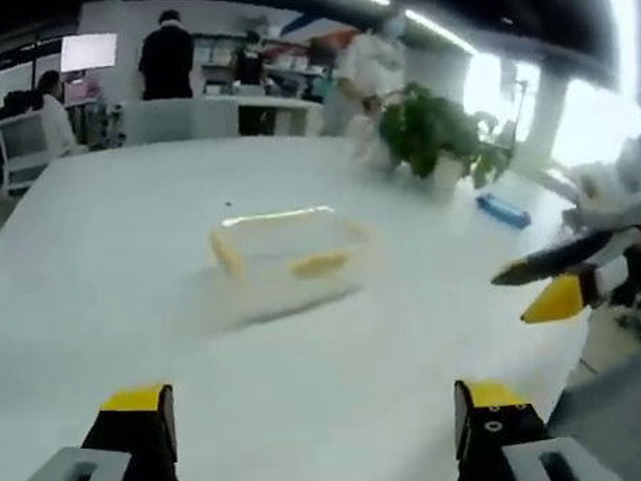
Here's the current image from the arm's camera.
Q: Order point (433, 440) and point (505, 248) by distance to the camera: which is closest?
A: Point (433, 440) is nearer the lens.
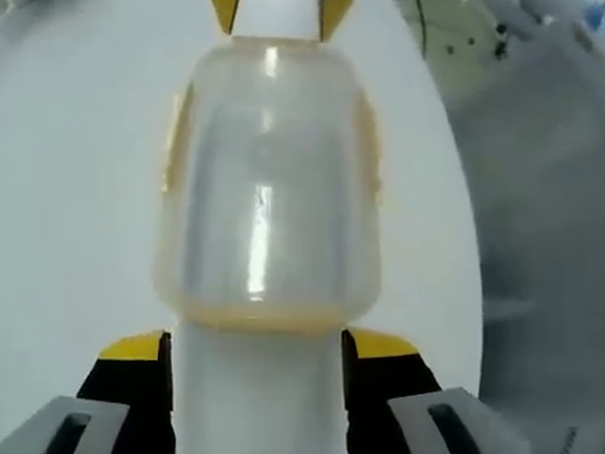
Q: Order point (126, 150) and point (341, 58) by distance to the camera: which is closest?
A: Point (126, 150) is nearer the lens.
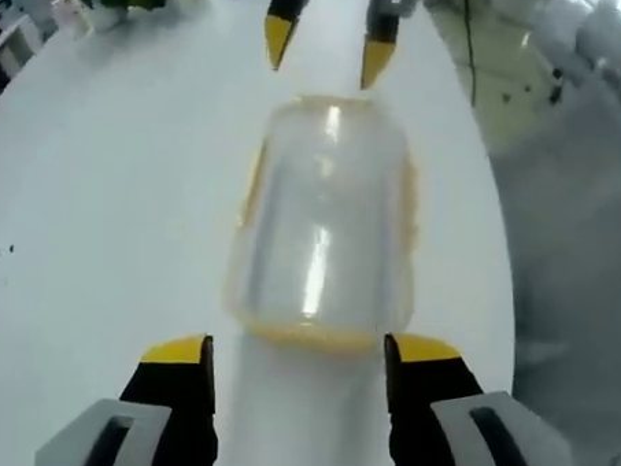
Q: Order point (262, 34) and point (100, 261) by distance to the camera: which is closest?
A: Point (100, 261) is nearer the lens.
